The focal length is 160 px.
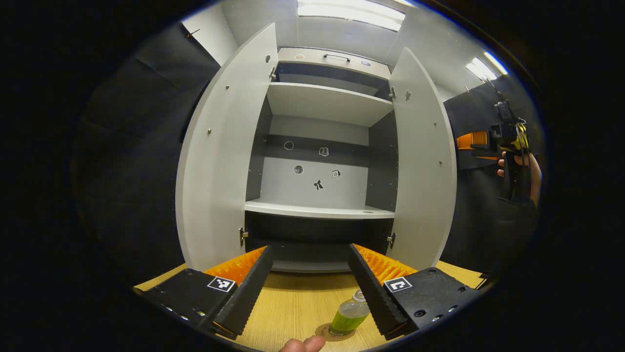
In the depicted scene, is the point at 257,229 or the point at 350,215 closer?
the point at 350,215

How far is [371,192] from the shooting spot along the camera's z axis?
657mm

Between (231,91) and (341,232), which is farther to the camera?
(341,232)

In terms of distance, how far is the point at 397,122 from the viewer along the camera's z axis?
45.9cm

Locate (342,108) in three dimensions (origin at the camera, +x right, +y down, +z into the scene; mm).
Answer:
(103, -313, 561)

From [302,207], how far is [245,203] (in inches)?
6.96

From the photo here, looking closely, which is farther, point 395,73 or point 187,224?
point 395,73

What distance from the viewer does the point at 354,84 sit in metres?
0.56

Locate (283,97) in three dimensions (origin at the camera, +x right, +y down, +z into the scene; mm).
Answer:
(-117, -337, 500)

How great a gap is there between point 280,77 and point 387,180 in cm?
64.7

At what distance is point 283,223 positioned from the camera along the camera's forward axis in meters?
0.64

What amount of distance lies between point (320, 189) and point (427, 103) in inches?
21.95

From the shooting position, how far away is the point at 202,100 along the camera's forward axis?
0.14m

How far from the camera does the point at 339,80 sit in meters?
0.54

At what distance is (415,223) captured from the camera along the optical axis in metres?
0.34

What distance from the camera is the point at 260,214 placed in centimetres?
62.5

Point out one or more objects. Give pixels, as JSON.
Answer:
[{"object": "coaster", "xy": [323, 332]}]

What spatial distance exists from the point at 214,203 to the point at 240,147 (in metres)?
0.15
